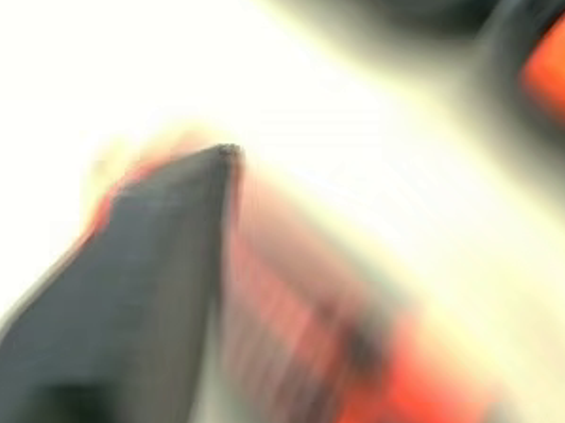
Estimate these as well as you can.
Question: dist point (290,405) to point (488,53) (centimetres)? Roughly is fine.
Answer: approximately 11cm

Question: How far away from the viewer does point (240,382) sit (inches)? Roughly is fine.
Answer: approximately 6in

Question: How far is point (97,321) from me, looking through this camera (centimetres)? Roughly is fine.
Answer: approximately 7cm

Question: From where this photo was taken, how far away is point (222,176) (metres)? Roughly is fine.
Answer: approximately 0.11m

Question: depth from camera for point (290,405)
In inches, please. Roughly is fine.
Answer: approximately 6in

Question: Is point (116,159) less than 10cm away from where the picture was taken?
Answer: nope

